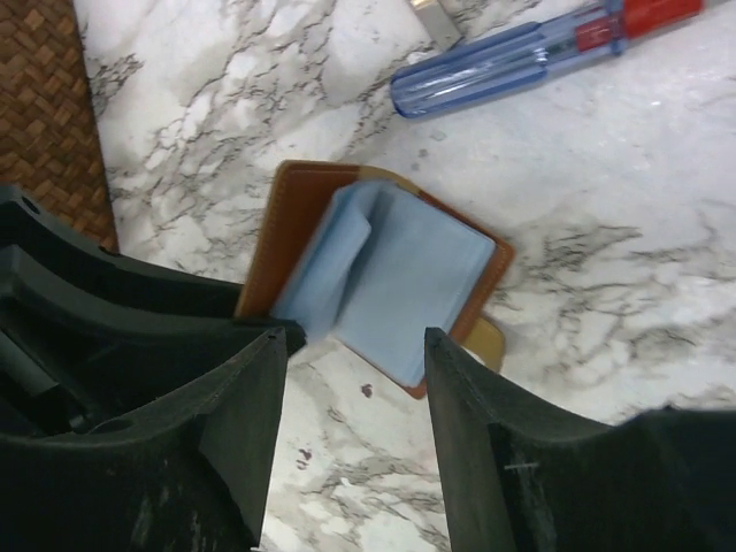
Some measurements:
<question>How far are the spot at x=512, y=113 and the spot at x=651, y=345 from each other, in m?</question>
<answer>Going straight from the spot at x=512, y=113 to the spot at x=651, y=345 covers 0.123 m.</answer>
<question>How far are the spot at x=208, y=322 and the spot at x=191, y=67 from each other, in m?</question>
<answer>Going straight from the spot at x=208, y=322 to the spot at x=191, y=67 covers 0.184 m.</answer>
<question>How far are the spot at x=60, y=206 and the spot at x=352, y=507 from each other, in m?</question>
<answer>Going straight from the spot at x=60, y=206 to the spot at x=352, y=507 covers 0.289 m.</answer>
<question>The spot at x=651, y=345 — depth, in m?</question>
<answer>From where the picture was taken, the spot at x=651, y=345 is about 0.203 m away.</answer>
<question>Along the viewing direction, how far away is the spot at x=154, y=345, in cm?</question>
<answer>From the viewpoint of this photo, the spot at x=154, y=345 is 16.0 cm away.</answer>
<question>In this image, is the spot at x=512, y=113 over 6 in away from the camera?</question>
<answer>Yep.</answer>
